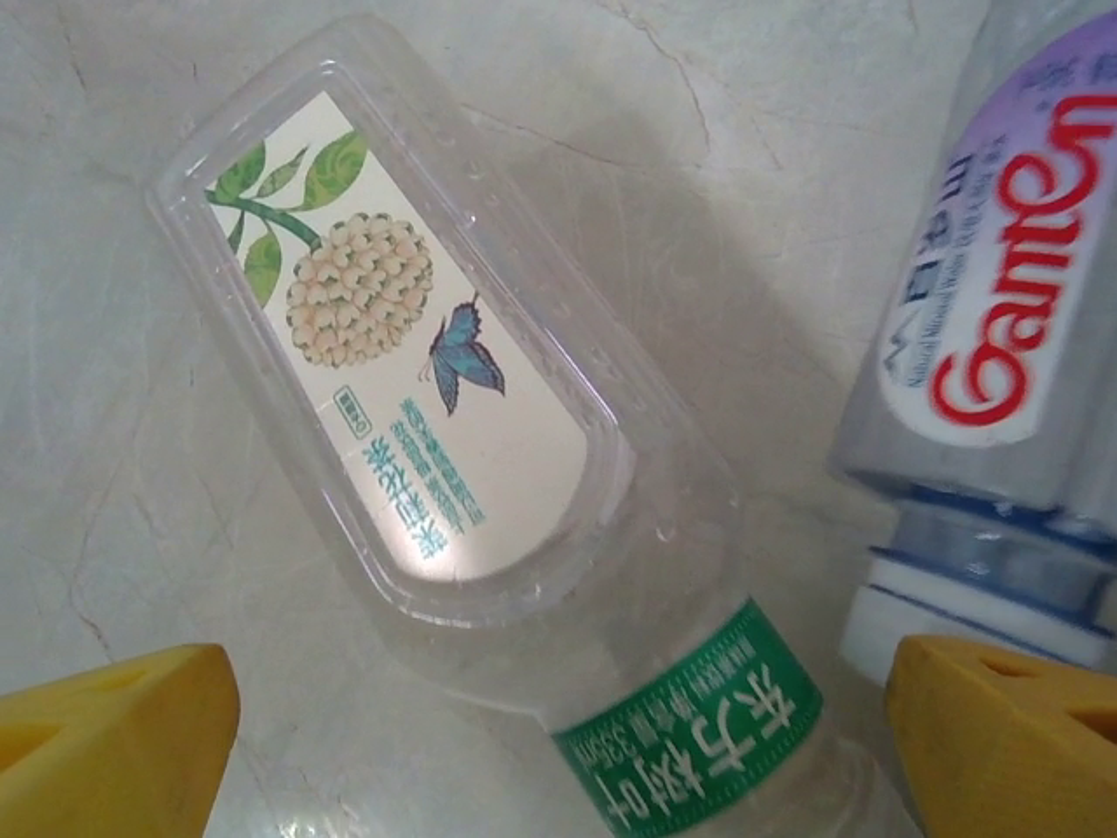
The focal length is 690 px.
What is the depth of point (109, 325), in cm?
18.7
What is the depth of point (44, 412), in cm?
18.4
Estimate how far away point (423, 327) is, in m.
0.10
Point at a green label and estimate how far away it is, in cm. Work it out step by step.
Position in the image: (669, 758)
Endpoints: (595, 803), (798, 663)
Size in pixels = sqrt((798 - 595)^2 + (803 - 663)^2) = 247 px
True size: about 3.6 cm
Distance = focal length * true size / size in pixels = 690 * 3.6 / 247 = 10.1 cm
